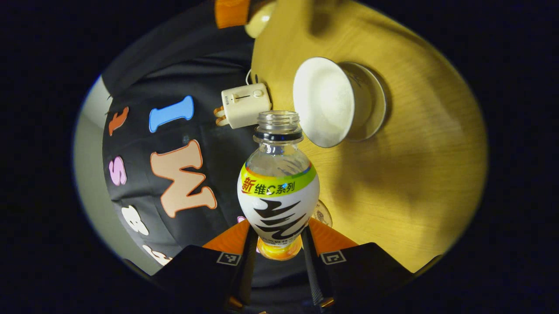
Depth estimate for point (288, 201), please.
7.6 centimetres

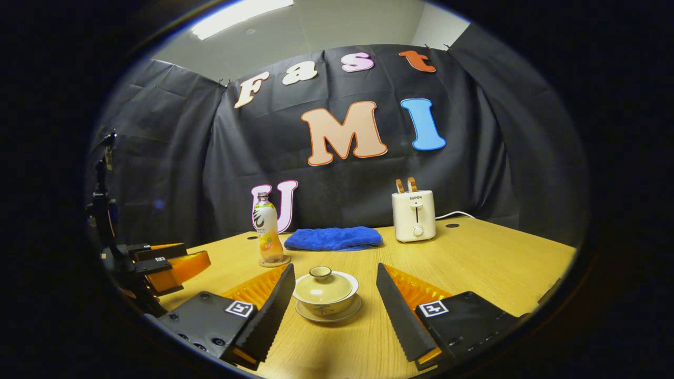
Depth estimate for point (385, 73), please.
70.5 centimetres

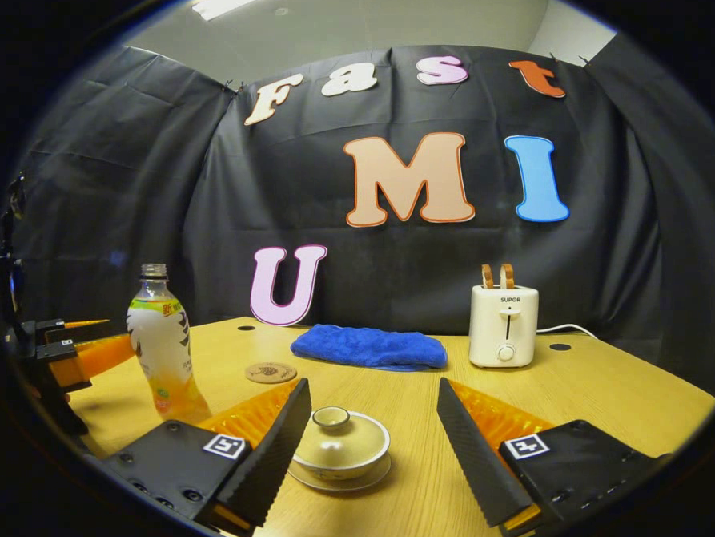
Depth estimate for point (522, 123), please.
57.3 centimetres

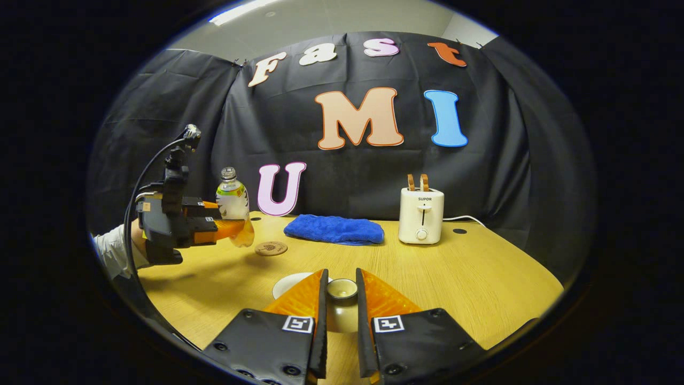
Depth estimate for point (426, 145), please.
64.5 centimetres

